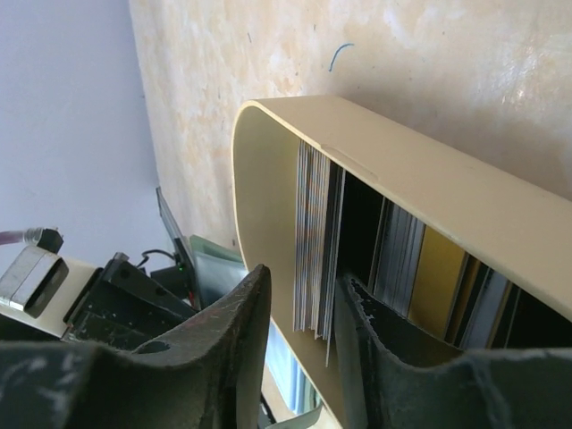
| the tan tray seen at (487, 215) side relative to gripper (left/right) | right |
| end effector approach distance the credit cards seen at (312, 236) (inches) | 0.6 |
